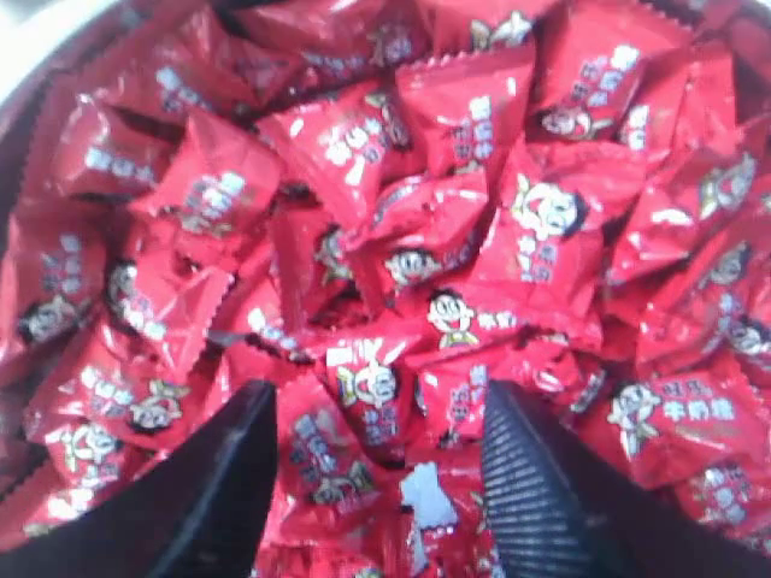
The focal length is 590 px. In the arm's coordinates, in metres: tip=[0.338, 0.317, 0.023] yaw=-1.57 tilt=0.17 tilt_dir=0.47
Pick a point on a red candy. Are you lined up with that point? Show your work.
Red candy: pixel (370, 388)
Spot straight below the gripper: (384, 390)
Error right in the image ≈ -0.003 m
Error up in the image ≈ 0.000 m
Image right, in the arm's axes = (cos(yaw), sin(yaw)) = (cos(-1.57), sin(-1.57)) = (0.001, -1.000)
Image up, in the arm's axes = (-sin(yaw), cos(yaw)) = (1.000, 0.001)
Move = error right × image right + error up × image up = -0.003 × (0.001, -1.000) + 0.000 × (1.000, 0.001) = (0.000, 0.003) m
Target = tip + move = (0.338, 0.317) + (0.000, 0.003) = (0.338, 0.320) m
Length of the move = √(0.000² + 0.003²) = 0.003 m
Lined up (within 0.02 m)? 0.003 < 0.02, so yes
